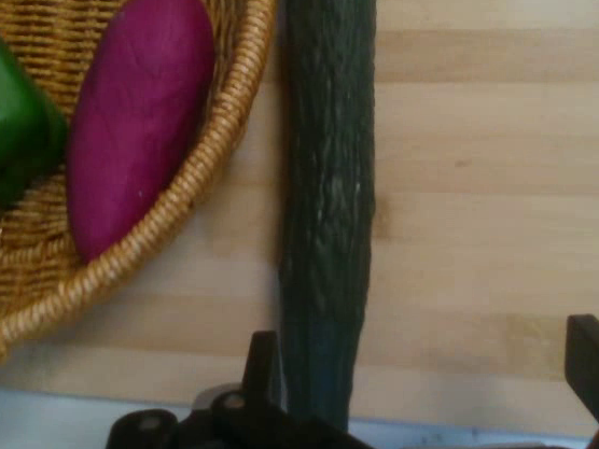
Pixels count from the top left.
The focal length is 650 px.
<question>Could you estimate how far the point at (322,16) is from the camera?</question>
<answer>258 mm from the camera.</answer>
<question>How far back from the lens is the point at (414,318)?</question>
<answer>262 mm, roughly.</answer>
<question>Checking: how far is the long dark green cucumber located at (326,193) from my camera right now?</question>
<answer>249 mm from the camera.</answer>
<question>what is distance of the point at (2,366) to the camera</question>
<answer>Maybe 281 mm.</answer>
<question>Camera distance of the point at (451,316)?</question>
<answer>The point at (451,316) sits about 260 mm away.</answer>
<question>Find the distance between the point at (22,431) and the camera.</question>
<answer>Maybe 277 mm.</answer>
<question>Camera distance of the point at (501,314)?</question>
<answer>258 mm or so.</answer>
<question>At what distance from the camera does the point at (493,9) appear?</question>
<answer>Close to 281 mm.</answer>
